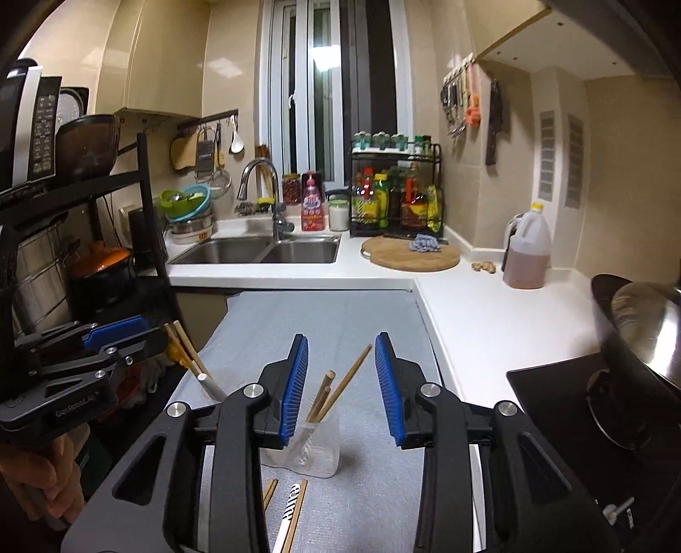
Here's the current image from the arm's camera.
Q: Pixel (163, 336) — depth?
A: 0.150 m
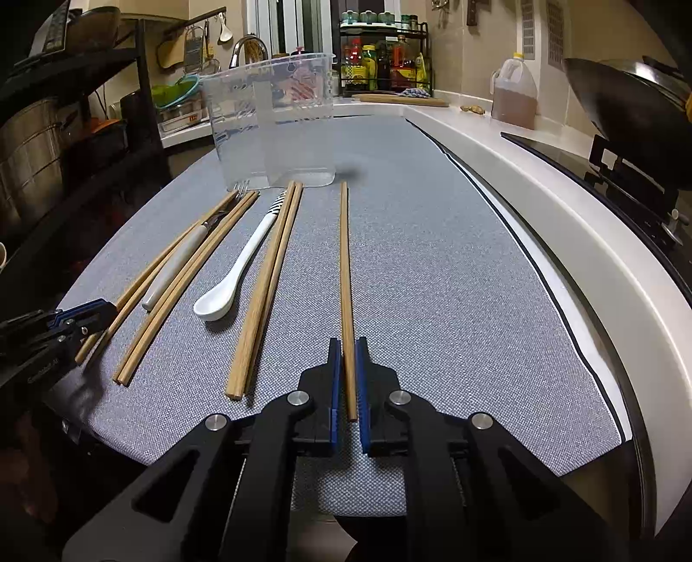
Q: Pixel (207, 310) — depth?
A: 0.134 m
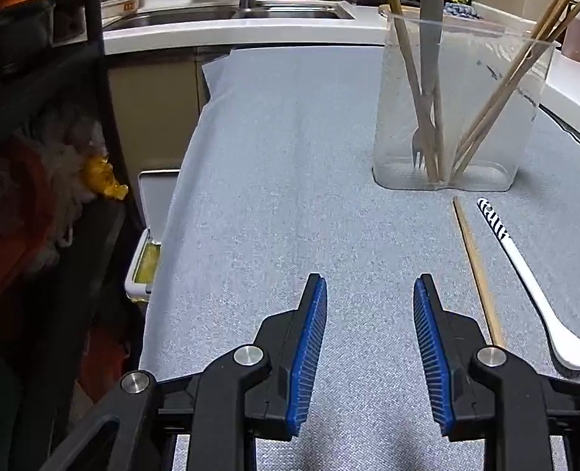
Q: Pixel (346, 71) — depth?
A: 0.581 m
